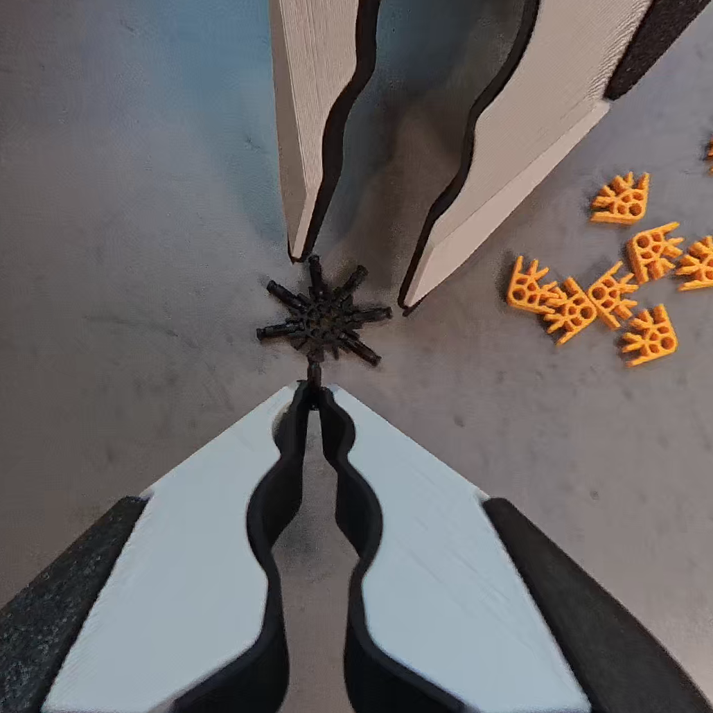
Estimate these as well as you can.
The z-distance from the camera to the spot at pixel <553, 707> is 6.0cm.
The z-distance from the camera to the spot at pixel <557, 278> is 18.1cm.
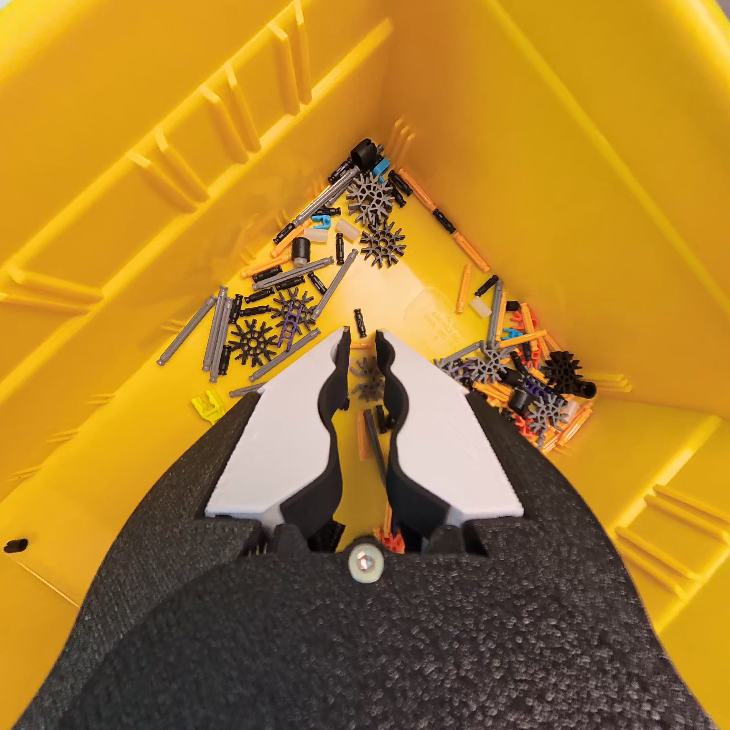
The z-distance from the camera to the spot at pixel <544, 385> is 16.3cm.
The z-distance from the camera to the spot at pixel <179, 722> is 3.7cm.
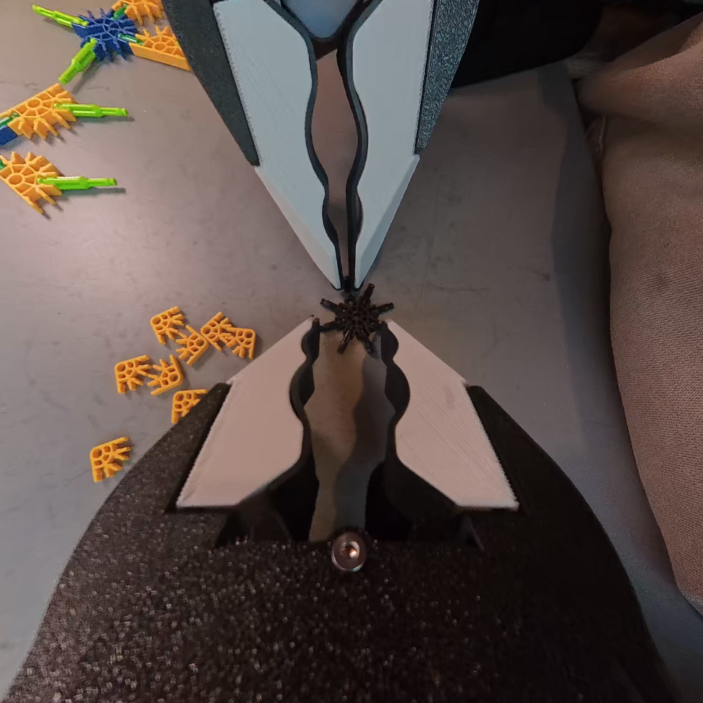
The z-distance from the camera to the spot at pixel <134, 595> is 5.0cm.
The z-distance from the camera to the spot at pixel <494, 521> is 6.0cm.
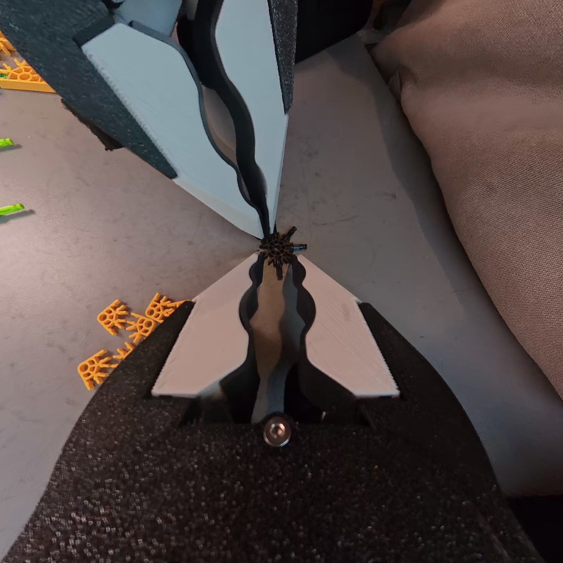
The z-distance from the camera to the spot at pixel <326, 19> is 20.7cm.
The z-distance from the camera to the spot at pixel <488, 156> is 14.0cm.
